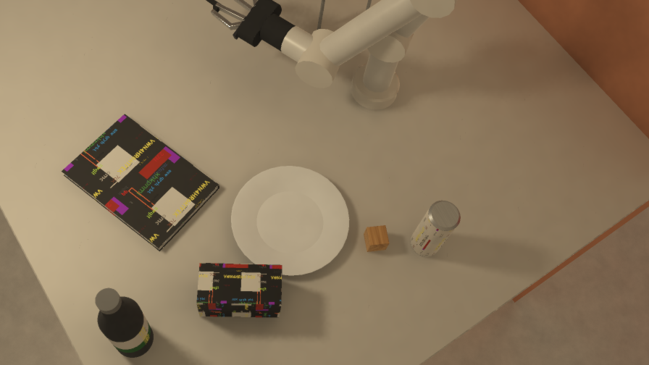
<question>How far off is the cube at (376, 238) from whoever took this picture?</question>
<answer>112.4cm</answer>
<question>How far back from the bottle at (123, 323) is the book at (141, 181) along the optical axis?</question>
<answer>25.5cm</answer>
<question>What's the distance to the box at (239, 290) from the camera position?</question>
<answer>101.1cm</answer>
<question>What's the camera's distance to the point at (264, 276)?</question>
<answer>102.5cm</answer>
<question>For my depth test, please say which of the point at (256, 288) and the point at (222, 9) is the farther object.</question>
<answer>the point at (222, 9)</answer>
<question>I need the actual distance from the box at (239, 290) to the point at (332, 237), not the on-screen one.</question>
<answer>20.8cm</answer>
<question>Which is at less depth: the point at (441, 24) or the point at (332, 237)?</question>
<answer>the point at (332, 237)</answer>
<question>What's the z-distance of the point at (315, 173) from the camera?</question>
<answer>118.3cm</answer>
